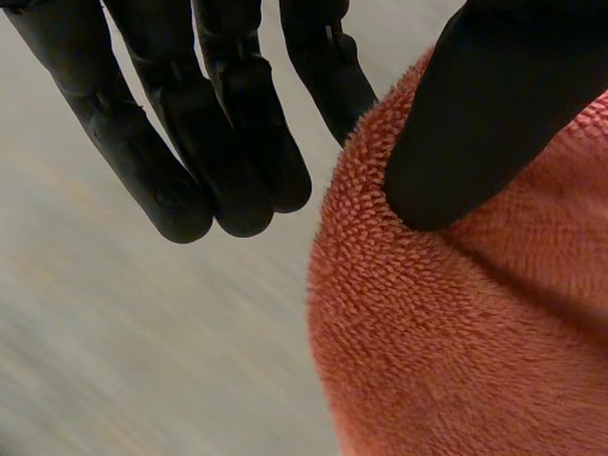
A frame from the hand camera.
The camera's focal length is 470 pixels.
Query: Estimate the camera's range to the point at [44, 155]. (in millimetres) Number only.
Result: 495
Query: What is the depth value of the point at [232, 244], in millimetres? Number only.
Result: 526
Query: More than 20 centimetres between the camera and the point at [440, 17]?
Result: Yes
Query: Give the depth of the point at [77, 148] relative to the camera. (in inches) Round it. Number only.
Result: 20
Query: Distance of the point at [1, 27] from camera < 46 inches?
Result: Yes
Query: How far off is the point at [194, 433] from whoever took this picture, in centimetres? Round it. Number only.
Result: 52
